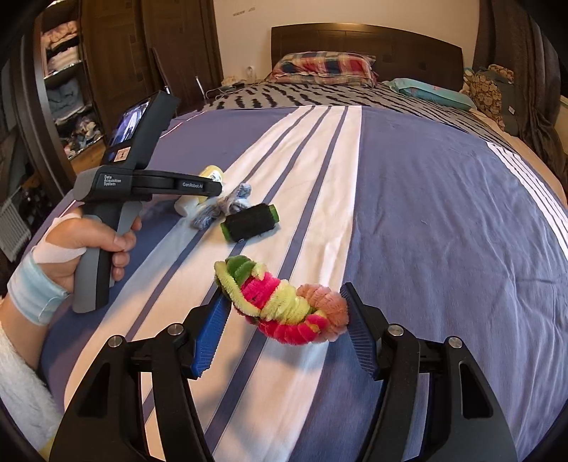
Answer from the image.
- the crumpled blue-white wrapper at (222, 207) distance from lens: 22.9 cm
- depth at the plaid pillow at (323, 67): 101.4 cm
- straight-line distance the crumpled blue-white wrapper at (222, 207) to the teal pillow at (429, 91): 133.9 cm
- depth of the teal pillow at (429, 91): 83.5 cm
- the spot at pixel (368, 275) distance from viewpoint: 16.7 cm
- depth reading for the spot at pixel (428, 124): 47.1 cm
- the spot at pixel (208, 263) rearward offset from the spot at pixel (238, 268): 8.8 cm
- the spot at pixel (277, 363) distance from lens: 12.4 cm
